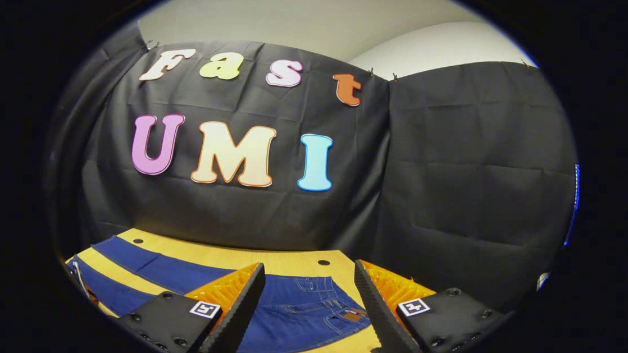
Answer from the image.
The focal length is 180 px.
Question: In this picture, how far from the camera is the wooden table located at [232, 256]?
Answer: 64.6 cm

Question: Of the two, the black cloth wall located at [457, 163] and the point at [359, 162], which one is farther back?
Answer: The point at [359, 162]

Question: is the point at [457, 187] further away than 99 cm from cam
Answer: No

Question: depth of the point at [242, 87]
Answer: 70.7 cm

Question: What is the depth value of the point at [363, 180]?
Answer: 100.2 cm

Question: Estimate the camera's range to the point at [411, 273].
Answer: 76.4 cm

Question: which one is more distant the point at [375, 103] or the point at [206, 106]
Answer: The point at [375, 103]

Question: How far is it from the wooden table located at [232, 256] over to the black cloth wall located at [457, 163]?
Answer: 116.6 cm

